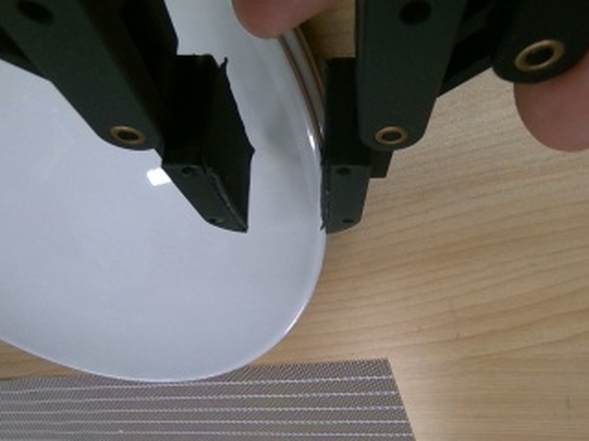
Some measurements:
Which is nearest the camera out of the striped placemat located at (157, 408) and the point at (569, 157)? point at (569, 157)
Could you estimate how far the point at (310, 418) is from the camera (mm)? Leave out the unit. 229
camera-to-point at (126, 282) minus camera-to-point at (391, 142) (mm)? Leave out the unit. 119
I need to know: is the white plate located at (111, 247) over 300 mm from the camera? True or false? False
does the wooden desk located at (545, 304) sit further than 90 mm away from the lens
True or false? True
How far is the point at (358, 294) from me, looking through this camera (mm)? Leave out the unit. 170
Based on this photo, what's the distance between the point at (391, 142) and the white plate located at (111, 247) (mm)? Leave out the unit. 154
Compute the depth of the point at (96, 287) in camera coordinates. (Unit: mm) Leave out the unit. 193
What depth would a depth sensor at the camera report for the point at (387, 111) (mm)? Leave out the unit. 62
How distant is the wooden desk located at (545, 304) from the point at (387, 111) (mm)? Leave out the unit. 131
